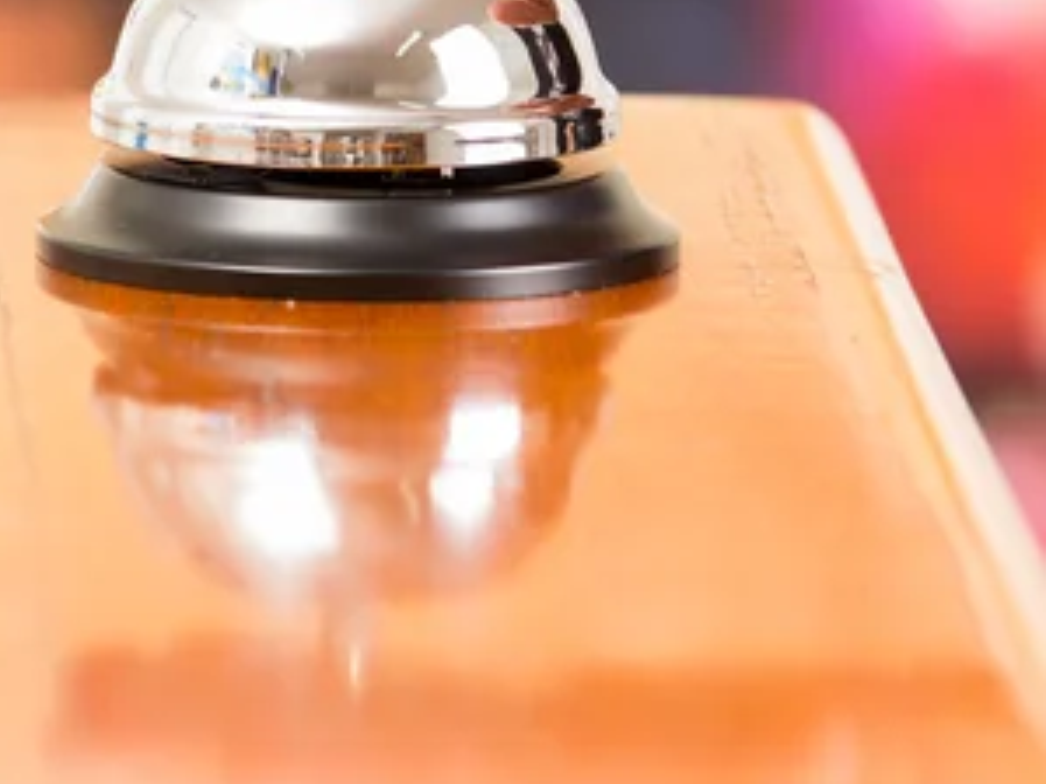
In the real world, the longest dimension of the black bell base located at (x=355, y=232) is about 0.084 meters.
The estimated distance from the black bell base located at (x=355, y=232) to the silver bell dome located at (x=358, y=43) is 0.029 meters.
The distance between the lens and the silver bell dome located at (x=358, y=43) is 0.732 meters.
